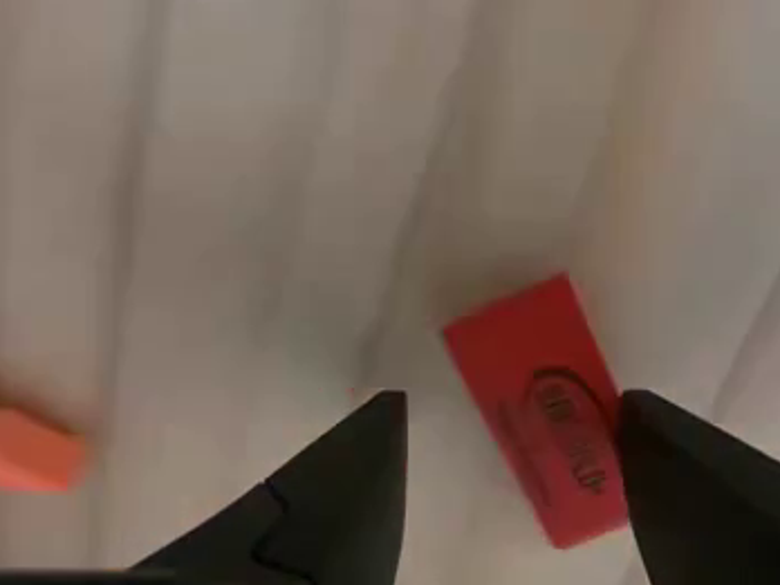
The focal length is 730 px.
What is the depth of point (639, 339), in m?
0.117
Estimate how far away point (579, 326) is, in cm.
10.9
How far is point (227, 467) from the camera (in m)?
0.121
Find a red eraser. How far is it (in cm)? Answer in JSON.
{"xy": [523, 348], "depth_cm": 11.0}
